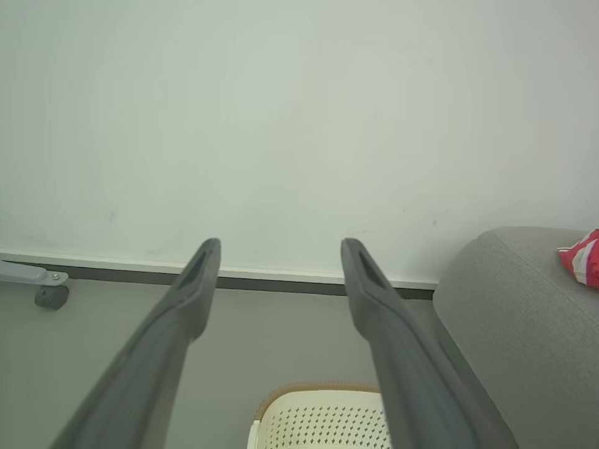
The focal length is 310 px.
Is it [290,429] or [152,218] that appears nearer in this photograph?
[290,429]

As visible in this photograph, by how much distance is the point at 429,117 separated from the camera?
2.016ft

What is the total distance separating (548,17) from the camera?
0.551m

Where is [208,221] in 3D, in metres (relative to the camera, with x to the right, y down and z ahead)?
(-0.200, -0.008, 0.653)

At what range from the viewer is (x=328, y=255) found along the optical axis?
741mm

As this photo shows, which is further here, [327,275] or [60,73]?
[327,275]

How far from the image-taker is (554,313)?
1.469 feet

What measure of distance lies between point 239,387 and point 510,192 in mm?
743

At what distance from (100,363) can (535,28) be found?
3.330ft

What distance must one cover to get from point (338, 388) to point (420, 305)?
1.507 ft

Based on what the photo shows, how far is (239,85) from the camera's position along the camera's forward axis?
53.9 cm

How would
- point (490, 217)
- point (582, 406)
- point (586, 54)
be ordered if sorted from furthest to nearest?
1. point (490, 217)
2. point (586, 54)
3. point (582, 406)

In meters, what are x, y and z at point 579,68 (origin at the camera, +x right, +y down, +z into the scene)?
(0.556, -0.310, 0.603)

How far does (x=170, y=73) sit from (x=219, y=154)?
16.2 centimetres

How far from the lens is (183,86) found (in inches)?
20.69

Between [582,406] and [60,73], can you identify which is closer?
[582,406]

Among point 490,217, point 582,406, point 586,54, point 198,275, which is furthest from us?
point 490,217

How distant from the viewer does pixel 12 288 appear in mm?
609

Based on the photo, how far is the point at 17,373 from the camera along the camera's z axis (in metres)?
0.465

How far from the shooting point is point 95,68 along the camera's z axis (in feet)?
1.608

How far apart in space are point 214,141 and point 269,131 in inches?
4.20

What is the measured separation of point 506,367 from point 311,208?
17.89 inches

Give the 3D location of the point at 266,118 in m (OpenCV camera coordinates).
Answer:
(-0.061, -0.201, 0.573)
